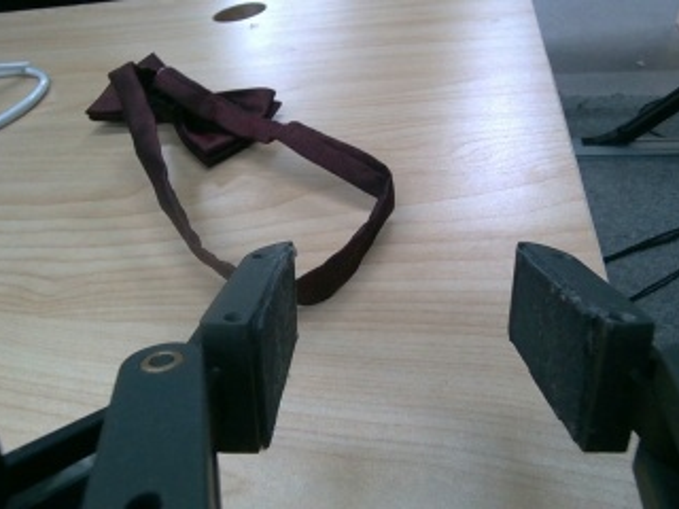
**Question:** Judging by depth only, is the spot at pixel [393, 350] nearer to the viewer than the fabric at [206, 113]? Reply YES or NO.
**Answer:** YES

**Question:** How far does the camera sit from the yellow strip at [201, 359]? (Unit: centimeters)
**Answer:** not in this picture

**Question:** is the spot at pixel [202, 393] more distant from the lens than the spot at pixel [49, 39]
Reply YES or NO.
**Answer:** NO

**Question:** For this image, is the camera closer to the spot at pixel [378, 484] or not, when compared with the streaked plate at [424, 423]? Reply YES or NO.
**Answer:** no streaked plate in this image

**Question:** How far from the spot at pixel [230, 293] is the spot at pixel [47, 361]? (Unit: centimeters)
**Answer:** 12 centimetres

